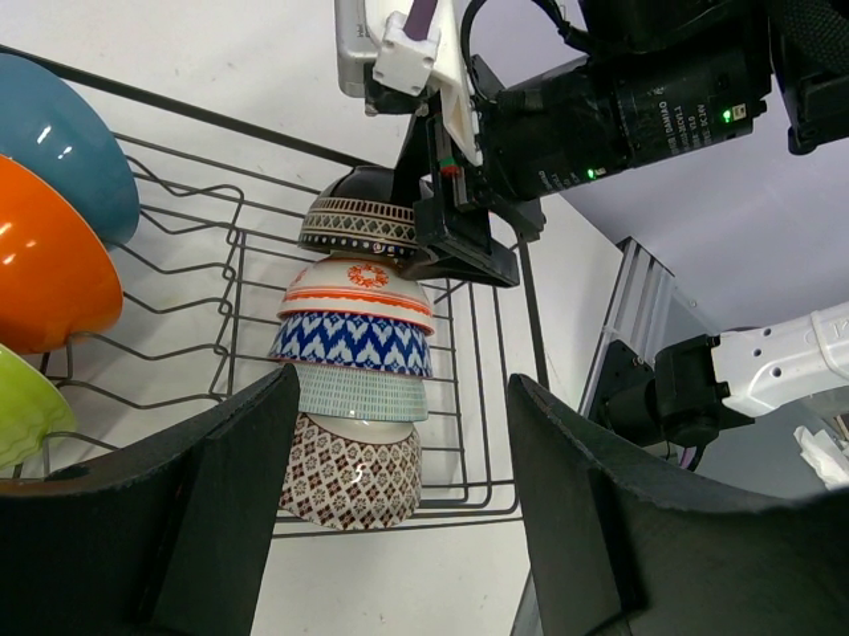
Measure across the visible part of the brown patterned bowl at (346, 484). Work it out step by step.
Physical size ≈ 6.2 cm
Edges: (347, 529), (357, 421)
Size in pixels = √((357 - 347)² + (529 - 421)²) = 108 px
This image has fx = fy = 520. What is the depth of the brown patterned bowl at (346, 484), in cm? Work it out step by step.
Distance = focal length × physical size / size in pixels = 520 × 6.2 / 108 = 29.9 cm
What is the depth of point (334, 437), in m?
0.302
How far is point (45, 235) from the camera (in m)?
0.241
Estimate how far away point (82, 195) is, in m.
0.272
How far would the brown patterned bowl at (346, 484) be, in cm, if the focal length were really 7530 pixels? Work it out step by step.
Distance = focal length × physical size / size in pixels = 7530 × 6.2 / 108 = 432.3 cm
